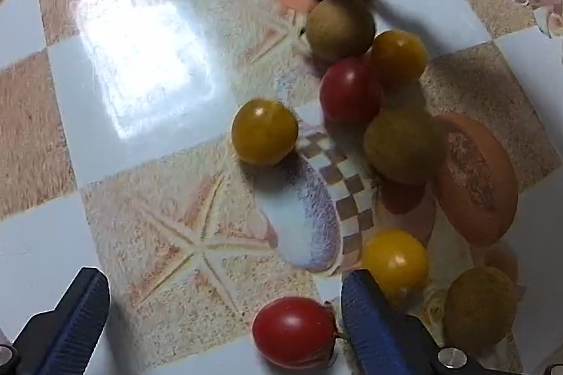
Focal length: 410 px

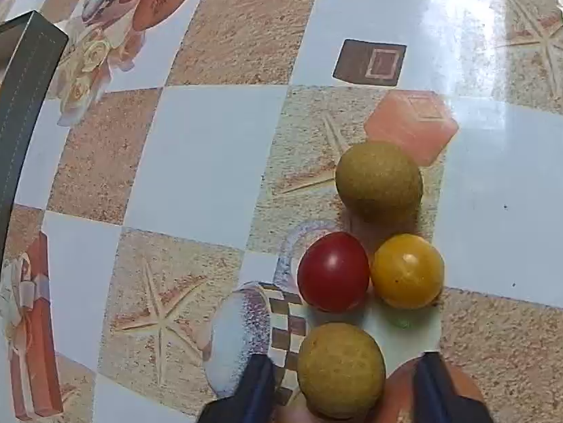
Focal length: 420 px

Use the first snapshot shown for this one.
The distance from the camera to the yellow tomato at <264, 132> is 13 cm.
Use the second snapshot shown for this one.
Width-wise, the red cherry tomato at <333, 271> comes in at 2 cm.
